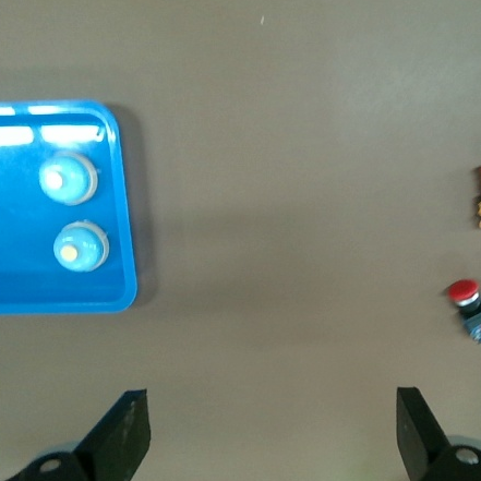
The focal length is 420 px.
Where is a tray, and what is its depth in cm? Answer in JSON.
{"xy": [5, 224], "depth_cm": 55.3}
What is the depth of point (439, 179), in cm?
52.4
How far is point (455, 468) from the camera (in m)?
0.100
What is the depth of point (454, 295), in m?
0.537
